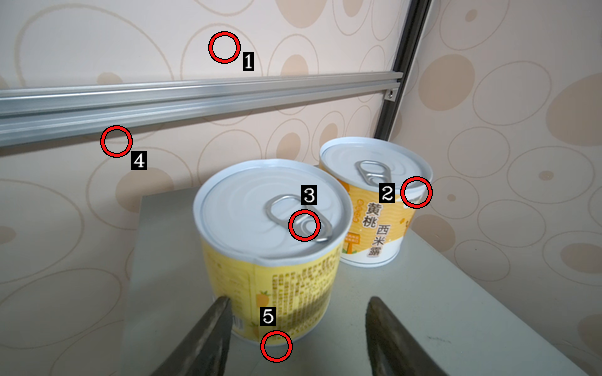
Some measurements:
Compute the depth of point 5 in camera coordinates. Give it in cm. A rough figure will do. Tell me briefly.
Close to 11 cm.
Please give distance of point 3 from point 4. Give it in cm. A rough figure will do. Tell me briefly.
23 cm or so.
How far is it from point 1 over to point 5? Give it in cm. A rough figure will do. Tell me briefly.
Straight line: 27 cm.
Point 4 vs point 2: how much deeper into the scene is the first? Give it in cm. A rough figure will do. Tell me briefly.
9 cm, approximately.
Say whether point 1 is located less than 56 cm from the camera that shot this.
Yes
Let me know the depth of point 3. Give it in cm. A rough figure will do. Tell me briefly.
Roughly 9 cm.
